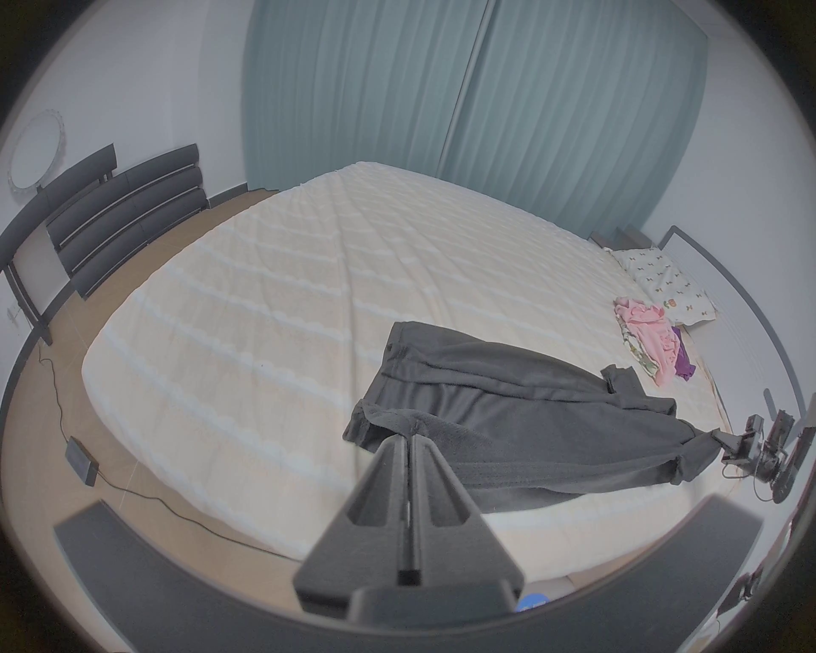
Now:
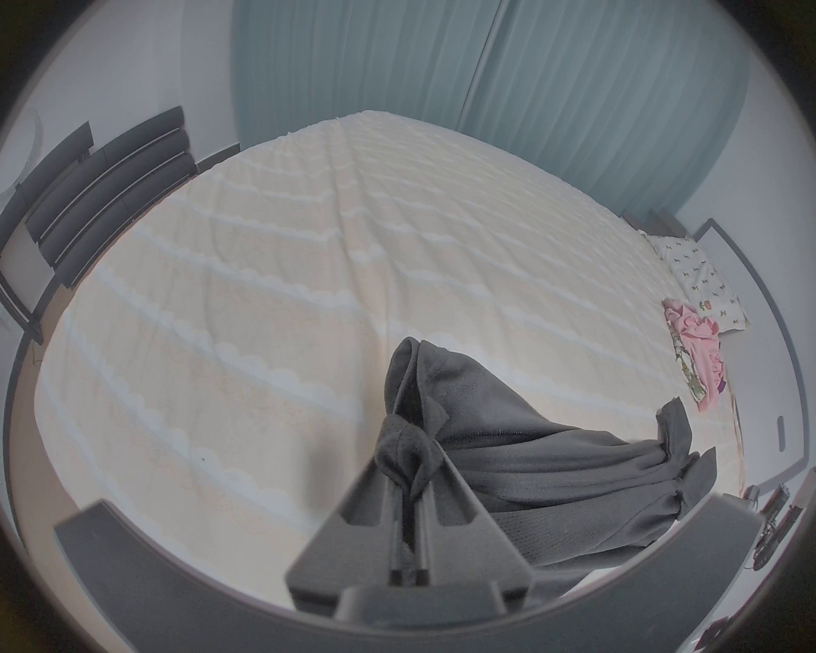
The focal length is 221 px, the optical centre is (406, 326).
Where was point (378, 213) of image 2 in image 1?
[369, 246]
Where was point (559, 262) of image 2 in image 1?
[500, 273]
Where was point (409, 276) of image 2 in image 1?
[387, 282]
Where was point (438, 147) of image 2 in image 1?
[415, 194]
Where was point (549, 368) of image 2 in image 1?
[479, 332]
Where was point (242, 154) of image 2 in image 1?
[269, 200]
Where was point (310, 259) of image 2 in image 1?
[328, 272]
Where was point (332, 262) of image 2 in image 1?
[342, 274]
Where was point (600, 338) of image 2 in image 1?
[529, 319]
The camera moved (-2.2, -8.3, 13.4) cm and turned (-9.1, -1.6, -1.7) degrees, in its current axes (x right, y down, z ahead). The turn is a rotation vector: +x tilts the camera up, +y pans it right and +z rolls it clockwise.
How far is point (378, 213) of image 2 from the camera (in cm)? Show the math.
Match in image 1: (369, 246)
Lens distortion: too large to triangulate
Estimated depth ≈ 27.3 cm
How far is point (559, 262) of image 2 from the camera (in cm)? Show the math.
Match in image 1: (500, 273)
Lens distortion: too large to triangulate
Estimated depth ≈ 31.9 cm
